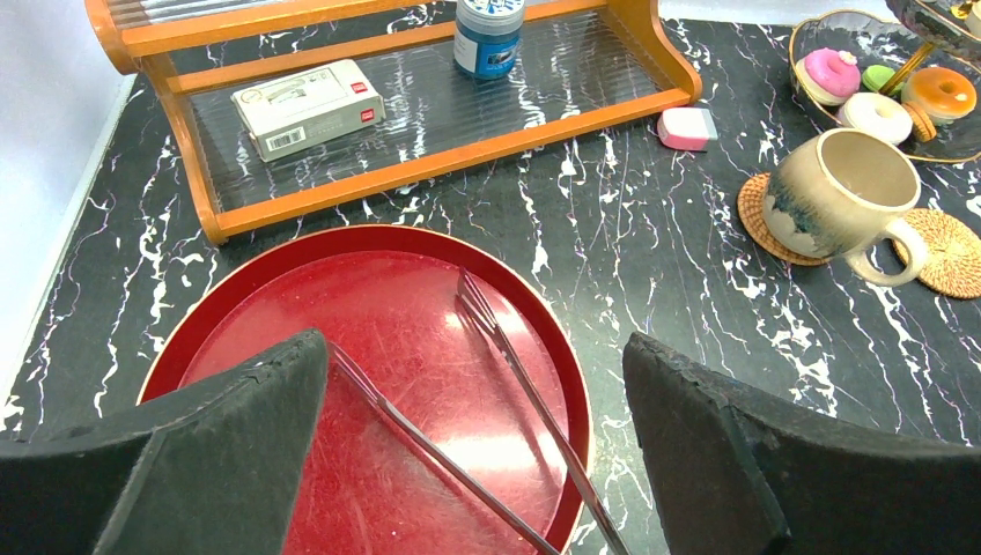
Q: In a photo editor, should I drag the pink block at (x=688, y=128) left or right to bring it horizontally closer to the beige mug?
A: right
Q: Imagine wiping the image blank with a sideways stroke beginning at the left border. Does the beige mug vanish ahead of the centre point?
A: no
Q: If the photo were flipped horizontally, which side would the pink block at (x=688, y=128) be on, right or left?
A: left
